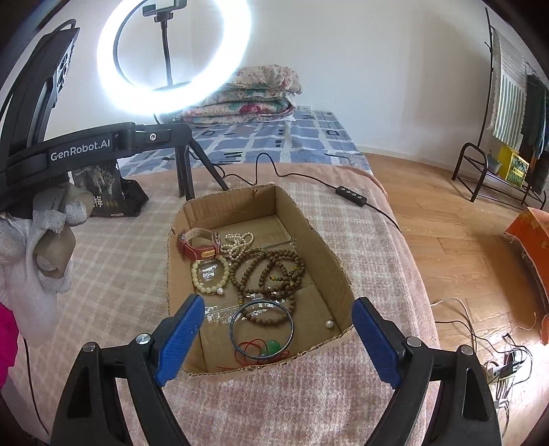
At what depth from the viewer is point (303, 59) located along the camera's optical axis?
1061 mm

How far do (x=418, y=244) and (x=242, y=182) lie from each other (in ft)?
2.536

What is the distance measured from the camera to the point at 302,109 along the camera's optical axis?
1.324 metres

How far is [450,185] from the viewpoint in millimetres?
1181

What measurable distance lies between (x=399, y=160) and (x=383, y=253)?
1.568m

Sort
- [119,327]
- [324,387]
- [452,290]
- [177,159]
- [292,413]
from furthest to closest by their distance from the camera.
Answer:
[452,290], [177,159], [119,327], [324,387], [292,413]

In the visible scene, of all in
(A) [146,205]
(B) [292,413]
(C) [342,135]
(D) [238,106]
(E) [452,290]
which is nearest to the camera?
(B) [292,413]

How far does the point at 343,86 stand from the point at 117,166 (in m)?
1.503

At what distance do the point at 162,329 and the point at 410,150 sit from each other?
1.947m

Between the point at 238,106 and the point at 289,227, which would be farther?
the point at 238,106

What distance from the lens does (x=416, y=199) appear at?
101.9cm

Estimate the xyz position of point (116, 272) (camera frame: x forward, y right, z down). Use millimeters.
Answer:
(287, -278, 60)

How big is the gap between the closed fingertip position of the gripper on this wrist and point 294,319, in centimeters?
11.6

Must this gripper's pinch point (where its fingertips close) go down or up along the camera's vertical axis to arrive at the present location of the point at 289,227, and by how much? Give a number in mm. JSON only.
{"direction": "up", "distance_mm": 53}

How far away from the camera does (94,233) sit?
36.5cm

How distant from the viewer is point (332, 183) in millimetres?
459

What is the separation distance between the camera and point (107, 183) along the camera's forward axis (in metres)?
0.352

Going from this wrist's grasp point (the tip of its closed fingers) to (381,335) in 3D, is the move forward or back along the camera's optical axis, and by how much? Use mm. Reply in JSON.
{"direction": "back", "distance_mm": 55}

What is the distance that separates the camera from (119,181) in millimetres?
344

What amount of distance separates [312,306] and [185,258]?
183mm

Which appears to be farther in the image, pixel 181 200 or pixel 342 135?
pixel 342 135

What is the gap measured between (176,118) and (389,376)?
0.408 meters

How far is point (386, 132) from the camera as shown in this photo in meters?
1.354

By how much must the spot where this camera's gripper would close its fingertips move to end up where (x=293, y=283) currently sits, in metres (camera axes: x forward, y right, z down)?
(0.120, 0.020, 0.017)

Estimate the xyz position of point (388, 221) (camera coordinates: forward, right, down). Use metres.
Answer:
(0.363, 0.216, -0.032)

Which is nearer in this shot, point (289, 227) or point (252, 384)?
point (252, 384)

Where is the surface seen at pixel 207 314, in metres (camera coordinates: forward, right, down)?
(0.237, -0.084, 0.092)
